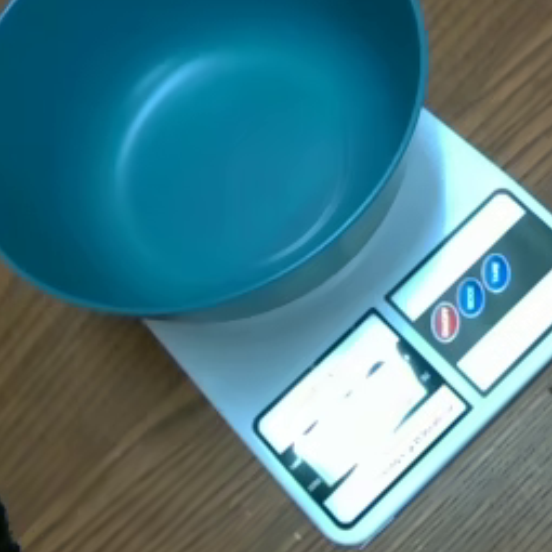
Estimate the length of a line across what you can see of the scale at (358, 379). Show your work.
True size ≈ 15.1 cm
Edges: (246, 441), (527, 195)
Apparent size = √((527 - 246)² + (441 - 195)²) = 373 px
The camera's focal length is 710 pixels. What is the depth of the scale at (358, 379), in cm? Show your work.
Distance from the camera = focal length × true size / apparent size = 710 × 15.1 / 373 = 28.7 cm
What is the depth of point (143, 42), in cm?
30.0
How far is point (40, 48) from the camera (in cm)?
27.3
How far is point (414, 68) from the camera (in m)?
0.23
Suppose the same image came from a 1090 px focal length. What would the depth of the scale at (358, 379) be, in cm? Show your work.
Distance from the camera = focal length × true size / apparent size = 1090 × 15.1 / 373 = 44.1 cm
